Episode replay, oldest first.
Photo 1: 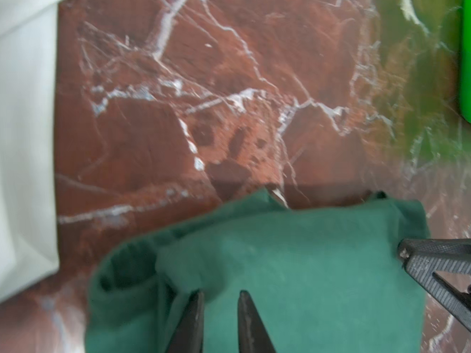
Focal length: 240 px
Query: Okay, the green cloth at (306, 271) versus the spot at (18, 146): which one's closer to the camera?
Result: The spot at (18, 146).
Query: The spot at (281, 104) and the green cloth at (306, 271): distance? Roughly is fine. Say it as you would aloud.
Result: Ninety-nine millimetres.
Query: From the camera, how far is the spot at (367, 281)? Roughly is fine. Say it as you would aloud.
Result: One hundred seventy-one millimetres.
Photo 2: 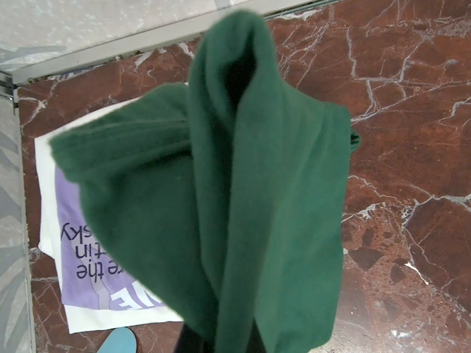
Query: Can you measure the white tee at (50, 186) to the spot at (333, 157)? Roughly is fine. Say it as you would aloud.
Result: Three hundred thirty-eight millimetres.
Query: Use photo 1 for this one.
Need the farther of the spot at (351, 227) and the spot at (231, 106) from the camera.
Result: The spot at (351, 227).
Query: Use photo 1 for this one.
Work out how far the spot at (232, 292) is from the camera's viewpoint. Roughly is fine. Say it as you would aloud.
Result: One hundred twelve millimetres.
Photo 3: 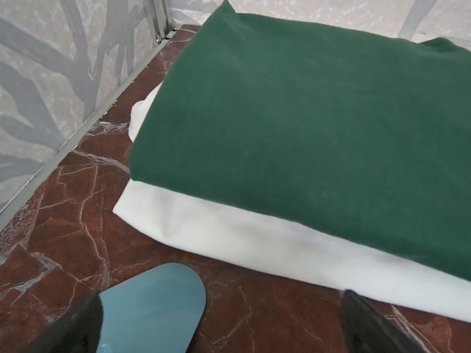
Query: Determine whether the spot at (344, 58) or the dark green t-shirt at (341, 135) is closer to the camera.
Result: The dark green t-shirt at (341, 135).
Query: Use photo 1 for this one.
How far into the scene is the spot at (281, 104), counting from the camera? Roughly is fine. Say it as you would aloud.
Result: One hundred sixty-four millimetres.
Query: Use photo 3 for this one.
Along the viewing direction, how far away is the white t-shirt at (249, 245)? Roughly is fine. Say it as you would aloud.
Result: One hundred fifty-eight millimetres.
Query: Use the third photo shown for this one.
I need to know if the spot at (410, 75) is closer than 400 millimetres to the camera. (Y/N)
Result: Y.
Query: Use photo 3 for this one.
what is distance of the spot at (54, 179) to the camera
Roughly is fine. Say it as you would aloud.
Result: Two hundred eight millimetres.
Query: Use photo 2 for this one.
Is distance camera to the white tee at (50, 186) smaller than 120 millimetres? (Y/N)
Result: N.
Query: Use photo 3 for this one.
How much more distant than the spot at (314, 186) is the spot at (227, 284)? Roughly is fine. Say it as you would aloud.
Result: Twenty-nine millimetres.
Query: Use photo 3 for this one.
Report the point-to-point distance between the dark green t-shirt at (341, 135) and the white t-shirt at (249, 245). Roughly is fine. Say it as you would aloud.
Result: Eighty-seven millimetres.
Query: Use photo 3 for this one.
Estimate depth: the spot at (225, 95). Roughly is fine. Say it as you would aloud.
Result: One hundred sixty-one millimetres.
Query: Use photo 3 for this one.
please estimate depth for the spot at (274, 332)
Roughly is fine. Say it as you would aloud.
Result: One hundred forty-nine millimetres.
